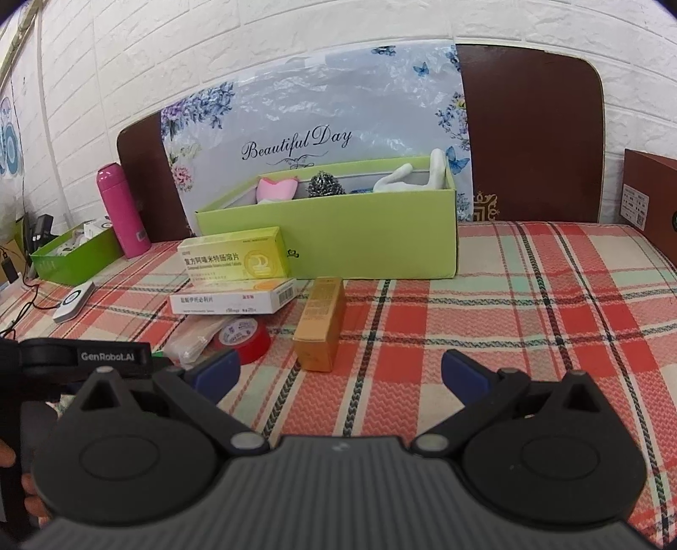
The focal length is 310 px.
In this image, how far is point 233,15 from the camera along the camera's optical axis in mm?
351

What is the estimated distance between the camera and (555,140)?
1.052 ft

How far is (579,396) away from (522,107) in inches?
15.46

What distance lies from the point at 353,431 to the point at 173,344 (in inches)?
6.46

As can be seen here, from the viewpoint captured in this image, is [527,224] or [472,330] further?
[527,224]

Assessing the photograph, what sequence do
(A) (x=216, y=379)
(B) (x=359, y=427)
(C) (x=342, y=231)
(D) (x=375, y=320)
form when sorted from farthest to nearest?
(C) (x=342, y=231) → (D) (x=375, y=320) → (B) (x=359, y=427) → (A) (x=216, y=379)

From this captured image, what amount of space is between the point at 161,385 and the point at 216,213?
28.1 cm

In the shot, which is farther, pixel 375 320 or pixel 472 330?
pixel 375 320

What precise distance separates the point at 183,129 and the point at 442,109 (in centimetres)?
40.8

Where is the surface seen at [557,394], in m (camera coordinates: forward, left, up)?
(0.066, -0.060, -0.033)

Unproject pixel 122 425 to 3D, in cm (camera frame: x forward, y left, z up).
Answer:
(5.1, 4.7, -3.3)

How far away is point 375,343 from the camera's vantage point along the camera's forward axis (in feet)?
0.79

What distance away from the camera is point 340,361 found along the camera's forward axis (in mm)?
231

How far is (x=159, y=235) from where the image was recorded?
588 mm

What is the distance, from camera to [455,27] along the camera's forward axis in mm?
303

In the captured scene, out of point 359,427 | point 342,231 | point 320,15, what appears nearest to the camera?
point 359,427

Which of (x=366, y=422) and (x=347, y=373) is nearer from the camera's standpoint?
(x=366, y=422)

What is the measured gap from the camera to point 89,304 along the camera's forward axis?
1.243 feet

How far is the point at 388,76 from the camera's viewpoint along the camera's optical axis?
345 millimetres

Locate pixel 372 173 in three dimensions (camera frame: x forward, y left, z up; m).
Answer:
(0.411, -0.045, 0.135)

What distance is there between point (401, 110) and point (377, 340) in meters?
0.29

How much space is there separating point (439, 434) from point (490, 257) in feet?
0.97

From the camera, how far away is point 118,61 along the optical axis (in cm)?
41.9
